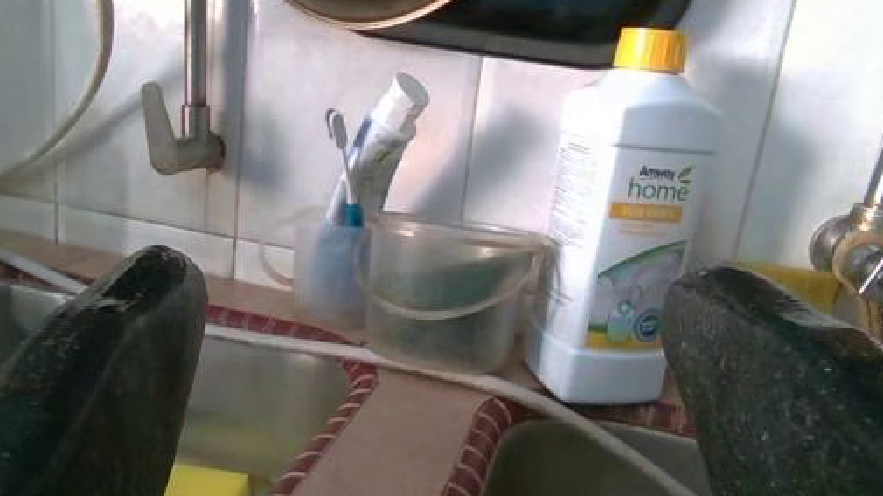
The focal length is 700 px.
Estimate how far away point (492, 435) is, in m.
0.406
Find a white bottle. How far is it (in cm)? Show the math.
Pixel: (640, 135)
Edge pixels: (598, 403), (654, 30)
Apparent size = √((654 - 598)² + (403 - 30)²) = 377 px
Physical size ≈ 22.7 cm
Distance = focal length · physical size / apparent size = 700 · 22.7 / 377 = 42.1 cm
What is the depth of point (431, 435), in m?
0.387
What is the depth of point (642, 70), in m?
0.409
